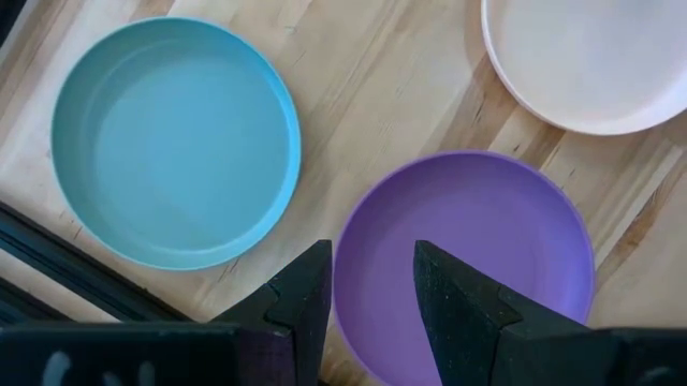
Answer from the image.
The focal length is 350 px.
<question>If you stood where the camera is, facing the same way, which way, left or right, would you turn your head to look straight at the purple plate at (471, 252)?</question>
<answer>Right</answer>
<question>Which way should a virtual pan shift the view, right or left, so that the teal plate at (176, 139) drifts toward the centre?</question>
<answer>Left</answer>
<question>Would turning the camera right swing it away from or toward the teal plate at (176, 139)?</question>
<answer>Away from</answer>
